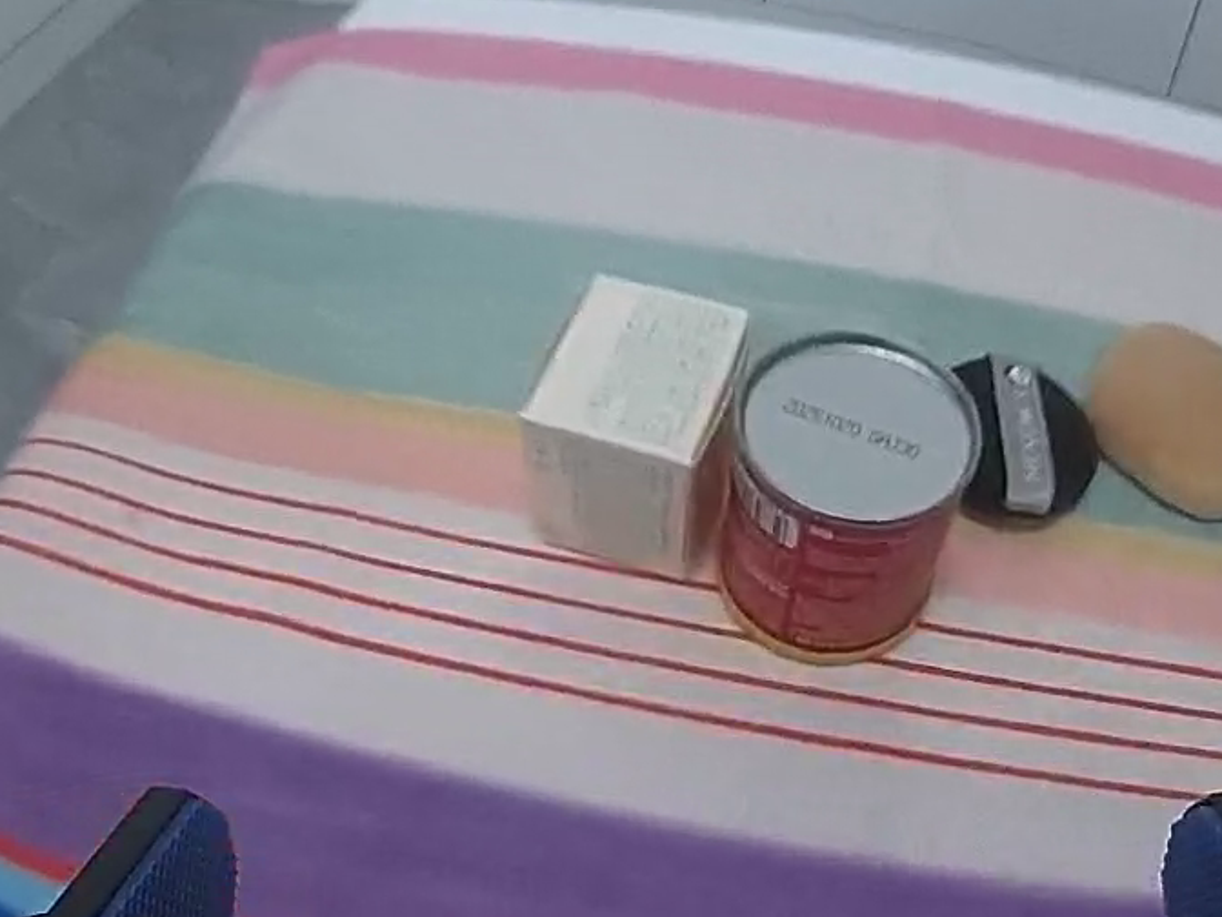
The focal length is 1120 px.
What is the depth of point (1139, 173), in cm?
40.9
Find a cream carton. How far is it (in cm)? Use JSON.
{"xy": [635, 419], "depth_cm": 25.4}
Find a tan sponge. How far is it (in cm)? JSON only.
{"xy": [1184, 419], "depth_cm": 31.1}
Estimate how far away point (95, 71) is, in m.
1.241
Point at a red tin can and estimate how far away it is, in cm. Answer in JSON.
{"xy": [844, 519], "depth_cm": 23.1}
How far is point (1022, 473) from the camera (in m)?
0.295
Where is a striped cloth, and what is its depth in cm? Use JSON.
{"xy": [708, 892], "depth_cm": 23.9}
